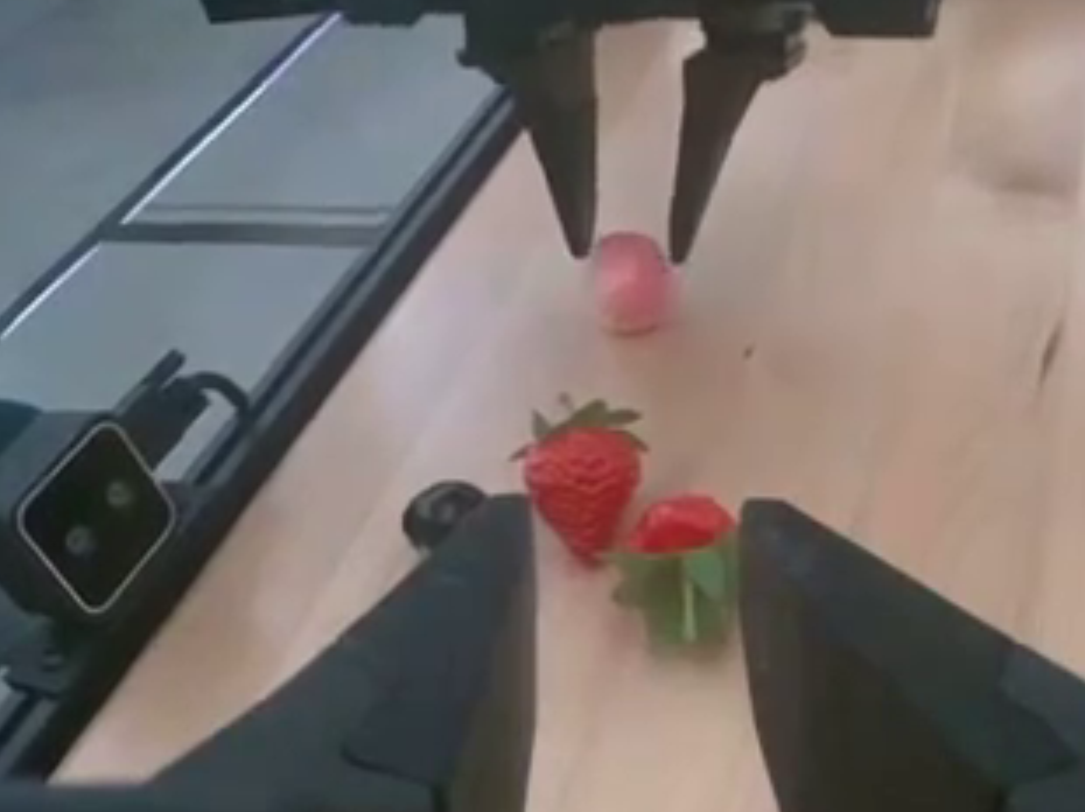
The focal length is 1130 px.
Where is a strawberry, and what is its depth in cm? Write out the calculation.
Location: (582, 460)
Edge pixels: (553, 528), (602, 404)
Apparent span = √((602 - 553)² + (528 - 404)²) = 133 px
True span ≈ 3.6 cm
Distance from the camera = focal length × true span / apparent span = 1130 × 3.6 / 133 = 30.6 cm
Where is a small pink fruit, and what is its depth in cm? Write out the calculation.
Location: (635, 285)
Edge pixels: (633, 232), (633, 334)
Apparent span = 334 - 232 = 102 px
True span ≈ 3.5 cm
Distance from the camera = focal length × true span / apparent span = 1130 × 3.5 / 102 = 38.8 cm
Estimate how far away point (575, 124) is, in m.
0.366
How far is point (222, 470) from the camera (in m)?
0.375
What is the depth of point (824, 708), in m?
0.082
